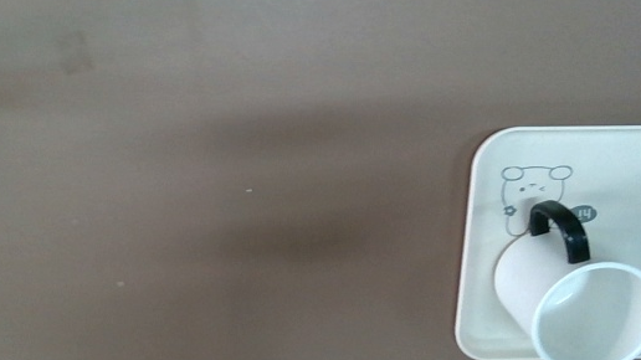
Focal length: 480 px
- Measure the width of the cup from the image. Round it. Reply in plain English.
- 0.08 metres
- What is the distance between the camera and the cup? Round it. Reply in plain English.
- 0.43 metres from the camera.
